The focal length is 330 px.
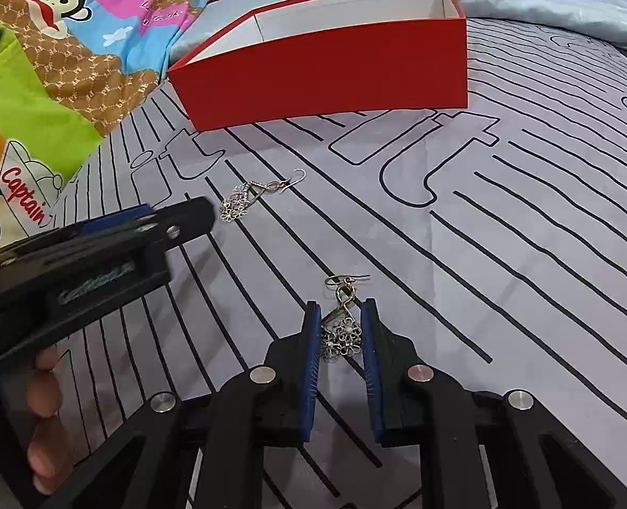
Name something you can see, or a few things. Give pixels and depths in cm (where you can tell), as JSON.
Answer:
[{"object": "grey sheet", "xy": [523, 247], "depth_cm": 12.3}, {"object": "cartoon monkey blanket", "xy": [49, 8]}]

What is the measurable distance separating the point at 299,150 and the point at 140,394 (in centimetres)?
17.3

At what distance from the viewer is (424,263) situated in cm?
13.7

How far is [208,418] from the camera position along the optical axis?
68 mm

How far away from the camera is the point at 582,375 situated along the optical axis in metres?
0.086

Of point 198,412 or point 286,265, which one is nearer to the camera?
point 198,412

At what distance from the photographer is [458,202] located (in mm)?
148

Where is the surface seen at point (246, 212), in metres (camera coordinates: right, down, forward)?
(-0.039, -0.024, 0.187)

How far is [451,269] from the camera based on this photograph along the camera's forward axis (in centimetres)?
13.0

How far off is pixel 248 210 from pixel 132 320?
0.095 meters

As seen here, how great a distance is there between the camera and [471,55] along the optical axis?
229 mm

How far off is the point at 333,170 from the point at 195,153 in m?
0.127

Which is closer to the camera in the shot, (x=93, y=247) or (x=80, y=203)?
(x=93, y=247)

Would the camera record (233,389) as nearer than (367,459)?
Yes

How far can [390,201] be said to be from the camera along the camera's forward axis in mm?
161

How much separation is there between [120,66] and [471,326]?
612 millimetres

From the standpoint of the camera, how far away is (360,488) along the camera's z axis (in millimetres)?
92

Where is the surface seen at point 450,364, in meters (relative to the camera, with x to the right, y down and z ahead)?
(0.050, 0.042, 0.109)
